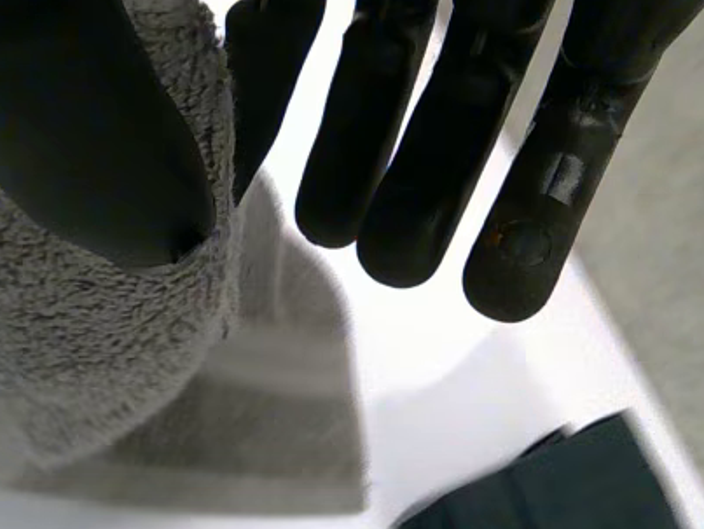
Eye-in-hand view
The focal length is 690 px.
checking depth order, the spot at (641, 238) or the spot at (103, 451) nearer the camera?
The spot at (103, 451) is closest.
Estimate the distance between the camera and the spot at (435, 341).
48cm from the camera.
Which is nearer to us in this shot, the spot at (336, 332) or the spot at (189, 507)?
The spot at (189, 507) sits closer.
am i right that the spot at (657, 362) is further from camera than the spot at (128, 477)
yes
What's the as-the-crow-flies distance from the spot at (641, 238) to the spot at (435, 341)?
29cm or so.
